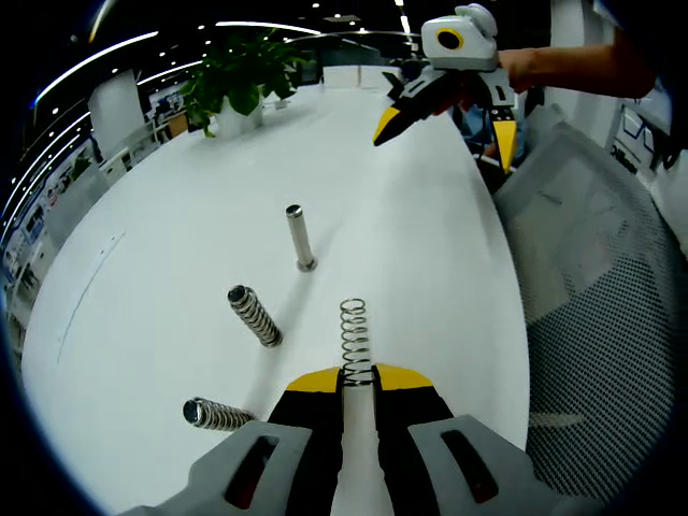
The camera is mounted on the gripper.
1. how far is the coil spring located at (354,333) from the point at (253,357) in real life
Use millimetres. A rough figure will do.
~75 millimeters
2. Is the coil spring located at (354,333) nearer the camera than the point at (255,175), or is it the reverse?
the coil spring located at (354,333)
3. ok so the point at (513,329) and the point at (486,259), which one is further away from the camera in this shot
the point at (486,259)
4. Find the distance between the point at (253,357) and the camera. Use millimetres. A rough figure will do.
~141 millimeters
